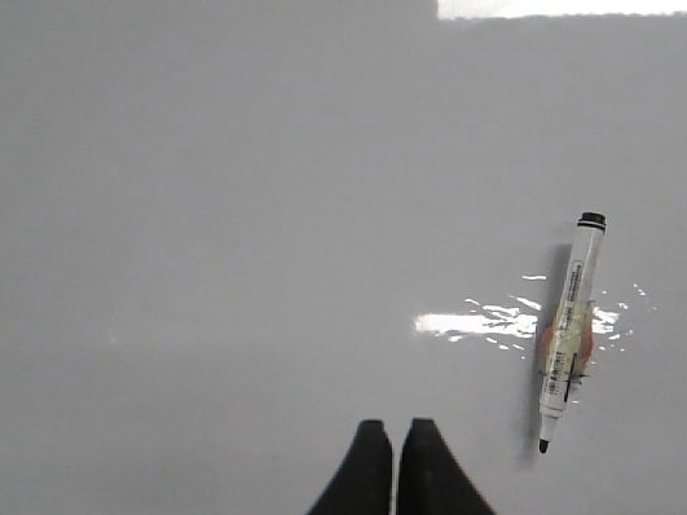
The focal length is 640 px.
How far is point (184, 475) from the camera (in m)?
0.364
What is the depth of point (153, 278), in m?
0.377
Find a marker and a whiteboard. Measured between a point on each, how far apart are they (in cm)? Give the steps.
Marker: pixel (564, 362), depth ≈ 35.6 cm
Whiteboard: pixel (238, 193), depth ≈ 38.4 cm
Difference across the image ≈ 21.3 cm
Depth difference = 38.4 − 35.6 = 2.8 cm
Straight-line distance = √(difference across the image² + depth difference²) = √(21.3² + 2.8²) = 21.5 cm
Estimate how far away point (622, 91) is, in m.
0.398
